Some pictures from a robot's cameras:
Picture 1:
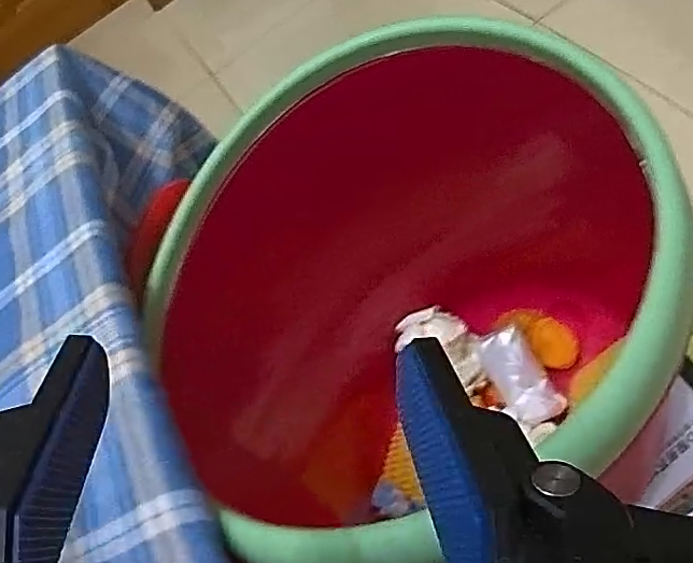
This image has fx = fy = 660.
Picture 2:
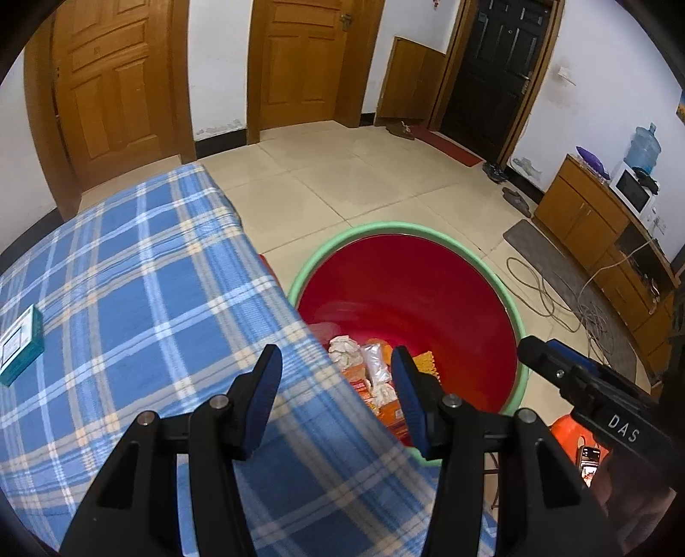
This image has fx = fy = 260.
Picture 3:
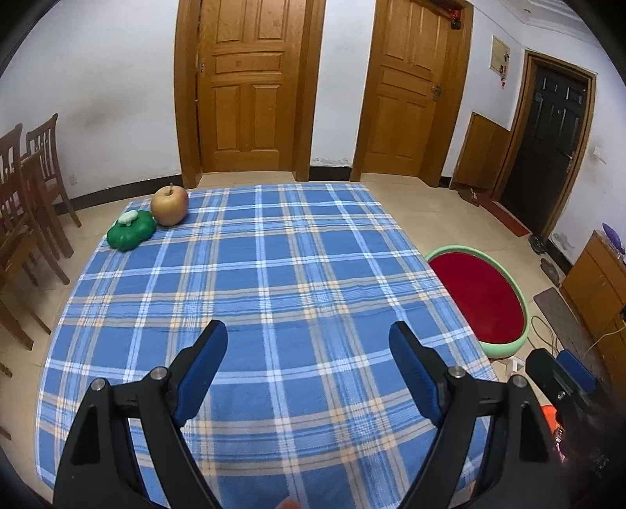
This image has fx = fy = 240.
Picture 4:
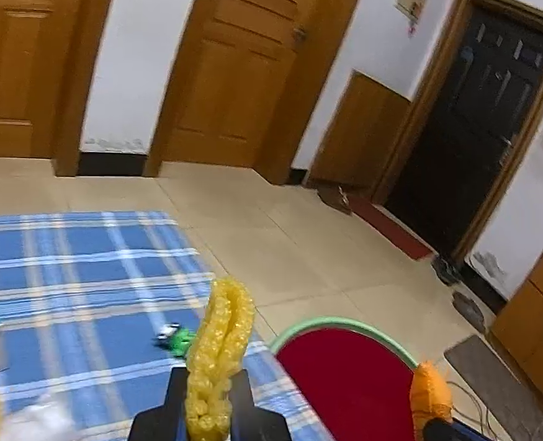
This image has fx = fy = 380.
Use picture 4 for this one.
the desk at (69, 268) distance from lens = 339mm
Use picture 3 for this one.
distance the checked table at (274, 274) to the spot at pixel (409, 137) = 2242mm
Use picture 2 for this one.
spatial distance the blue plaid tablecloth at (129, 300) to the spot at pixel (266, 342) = 127mm
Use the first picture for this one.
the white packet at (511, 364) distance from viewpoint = 426mm
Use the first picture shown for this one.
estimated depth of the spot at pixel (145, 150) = 479mm
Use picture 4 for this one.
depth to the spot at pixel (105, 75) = 1473mm
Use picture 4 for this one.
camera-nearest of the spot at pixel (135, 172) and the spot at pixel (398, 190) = The spot at pixel (135, 172)
